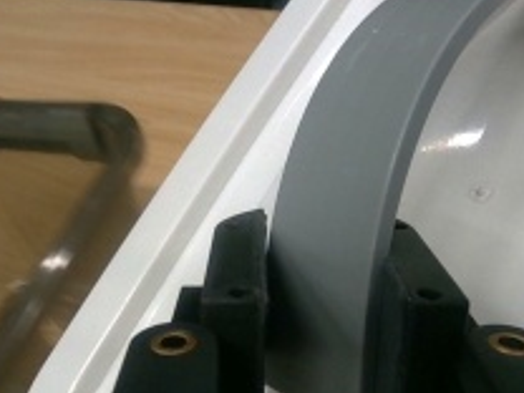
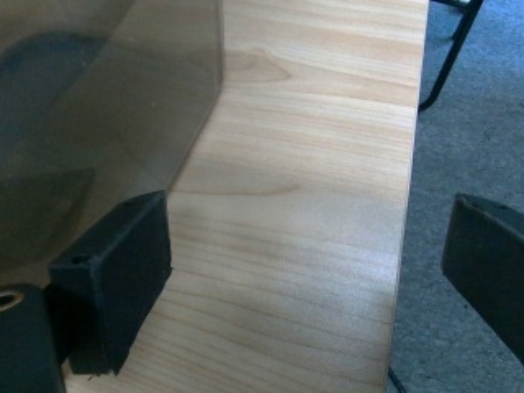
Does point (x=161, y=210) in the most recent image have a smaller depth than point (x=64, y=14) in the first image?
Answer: yes
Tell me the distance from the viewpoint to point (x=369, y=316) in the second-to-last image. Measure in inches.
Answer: ~3.3 in
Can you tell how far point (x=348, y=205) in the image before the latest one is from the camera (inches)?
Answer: ~3.5 in
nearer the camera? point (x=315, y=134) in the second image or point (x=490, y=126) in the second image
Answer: point (x=315, y=134) in the second image
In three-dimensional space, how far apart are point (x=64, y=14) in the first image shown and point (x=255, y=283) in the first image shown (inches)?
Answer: ~25.2 in
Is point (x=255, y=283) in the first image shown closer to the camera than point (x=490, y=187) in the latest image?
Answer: yes
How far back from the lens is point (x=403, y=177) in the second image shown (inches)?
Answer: ~5.6 in
